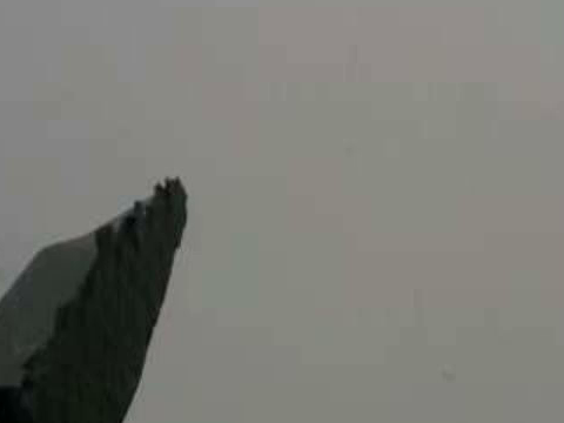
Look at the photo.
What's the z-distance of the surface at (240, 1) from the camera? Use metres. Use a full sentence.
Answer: In camera coordinates, the surface at (240, 1) has a depth of 1.145 m.
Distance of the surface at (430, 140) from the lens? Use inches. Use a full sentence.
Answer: Along the camera's viewing axis, the surface at (430, 140) is 40.1 in out.
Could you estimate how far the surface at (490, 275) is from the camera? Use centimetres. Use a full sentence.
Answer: The z-distance from the camera to the surface at (490, 275) is 96.6 cm.
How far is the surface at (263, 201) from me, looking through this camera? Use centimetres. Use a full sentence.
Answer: The camera sees the surface at (263, 201) at a depth of 109.4 cm.
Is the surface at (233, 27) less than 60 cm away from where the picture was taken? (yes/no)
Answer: No
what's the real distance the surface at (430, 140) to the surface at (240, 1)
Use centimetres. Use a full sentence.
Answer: The Euclidean distance from the surface at (430, 140) to the surface at (240, 1) measures 42.8 cm.
